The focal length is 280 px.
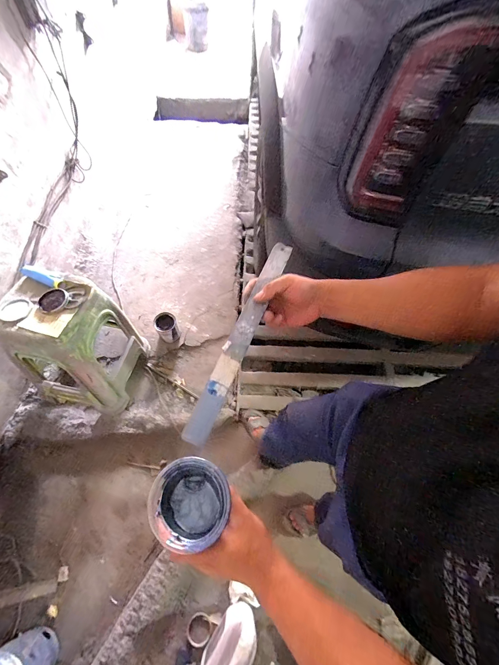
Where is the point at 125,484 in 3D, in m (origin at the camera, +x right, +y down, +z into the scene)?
(-0.539, 0.659, 1.187)

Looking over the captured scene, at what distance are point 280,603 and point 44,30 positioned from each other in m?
2.242

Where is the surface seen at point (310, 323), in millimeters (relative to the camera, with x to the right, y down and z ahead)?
(98, -14, 467)

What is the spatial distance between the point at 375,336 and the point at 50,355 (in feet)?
3.303

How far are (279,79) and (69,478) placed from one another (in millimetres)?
2008

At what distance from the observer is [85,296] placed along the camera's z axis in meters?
0.958

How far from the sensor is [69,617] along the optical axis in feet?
3.159

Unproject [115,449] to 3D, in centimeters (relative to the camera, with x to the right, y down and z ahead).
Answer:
(-60.0, 52.7, 122.9)

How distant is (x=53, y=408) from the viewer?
1.256 metres

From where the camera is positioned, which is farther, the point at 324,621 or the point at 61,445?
the point at 61,445

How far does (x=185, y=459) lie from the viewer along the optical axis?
1.099 ft

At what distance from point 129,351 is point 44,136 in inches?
48.36

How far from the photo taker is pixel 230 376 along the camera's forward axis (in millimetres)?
391

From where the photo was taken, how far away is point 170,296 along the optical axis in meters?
1.706

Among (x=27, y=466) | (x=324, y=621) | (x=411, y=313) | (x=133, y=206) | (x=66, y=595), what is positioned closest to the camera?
(x=324, y=621)

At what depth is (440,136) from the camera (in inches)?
18.82

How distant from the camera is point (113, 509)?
1143 mm

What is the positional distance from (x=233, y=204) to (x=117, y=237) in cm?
84.9

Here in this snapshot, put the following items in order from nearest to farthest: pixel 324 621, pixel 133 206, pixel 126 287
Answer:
pixel 324 621 < pixel 126 287 < pixel 133 206

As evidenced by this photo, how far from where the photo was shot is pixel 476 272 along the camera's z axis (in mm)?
377

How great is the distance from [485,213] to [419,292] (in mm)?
303

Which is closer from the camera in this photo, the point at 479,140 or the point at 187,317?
the point at 479,140

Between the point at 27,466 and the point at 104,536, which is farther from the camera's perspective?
the point at 27,466
